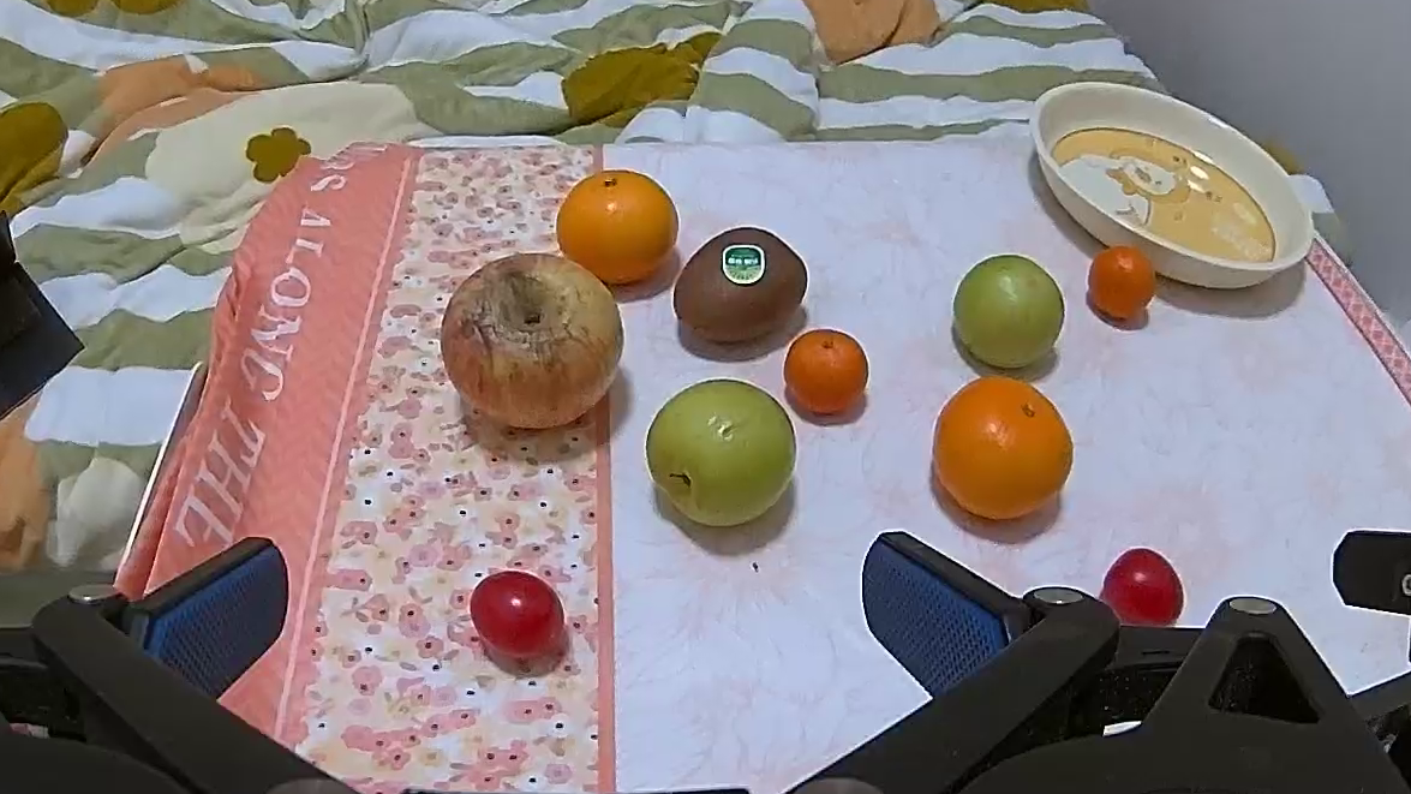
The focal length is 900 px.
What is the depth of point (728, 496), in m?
0.31
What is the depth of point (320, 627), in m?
0.31
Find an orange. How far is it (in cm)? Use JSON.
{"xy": [999, 455], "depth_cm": 30.4}
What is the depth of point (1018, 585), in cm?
30.4
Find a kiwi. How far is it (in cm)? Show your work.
Location: (740, 287)
Edge pixels: (698, 335), (781, 242)
Apparent span = √((781 − 698)² + (335 − 242)²) = 125 px
True span ≈ 5.7 cm
Depth = focal length × true span / apparent span = 900 × 5.7 / 125 = 41.0 cm
